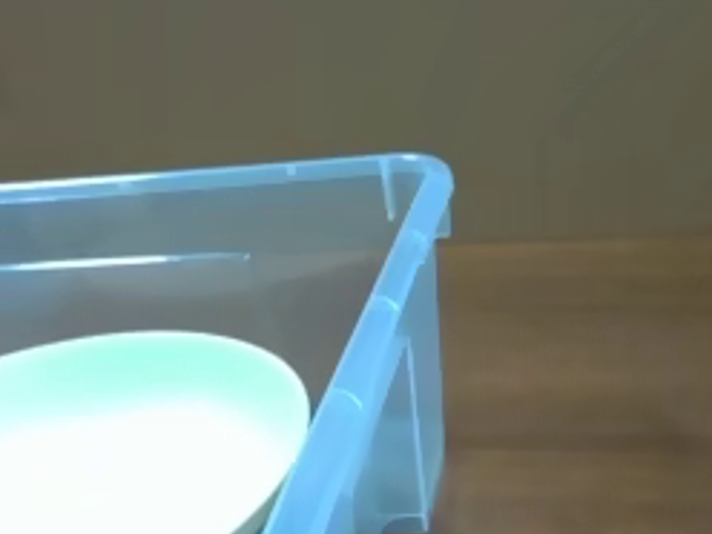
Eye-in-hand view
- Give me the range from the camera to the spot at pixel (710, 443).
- 15.7 inches
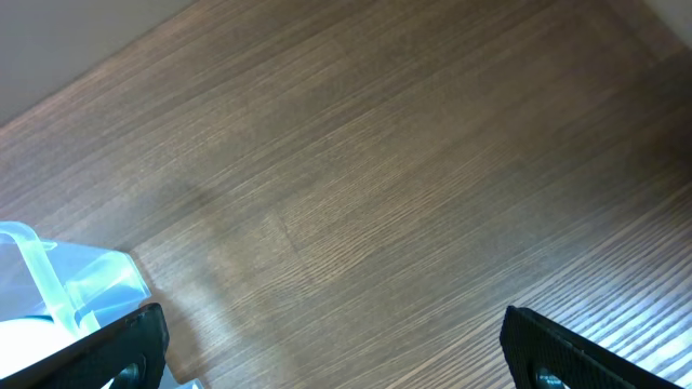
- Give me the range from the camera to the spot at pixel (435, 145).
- 15.5 inches
